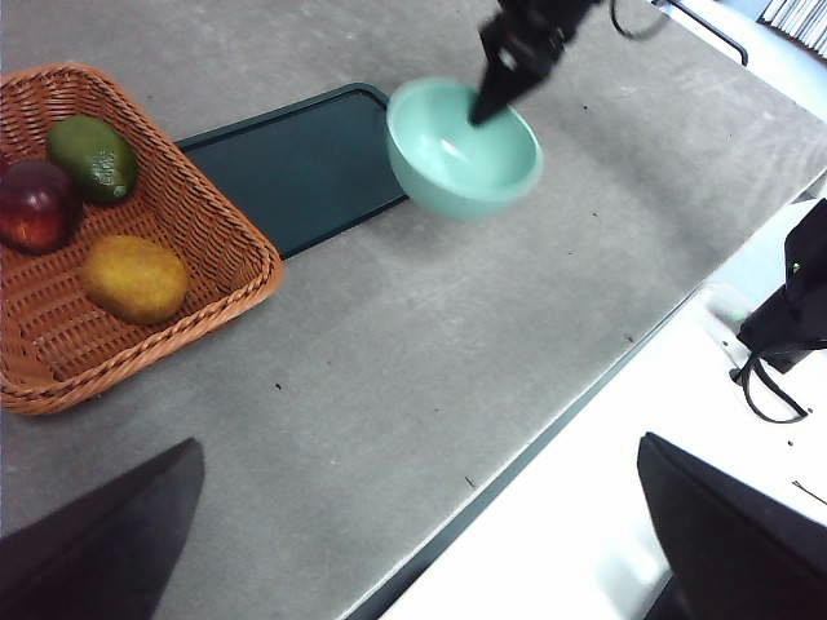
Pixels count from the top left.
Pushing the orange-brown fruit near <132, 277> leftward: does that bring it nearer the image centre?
No.

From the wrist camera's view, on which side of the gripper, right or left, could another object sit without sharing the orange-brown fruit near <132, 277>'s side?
Right.

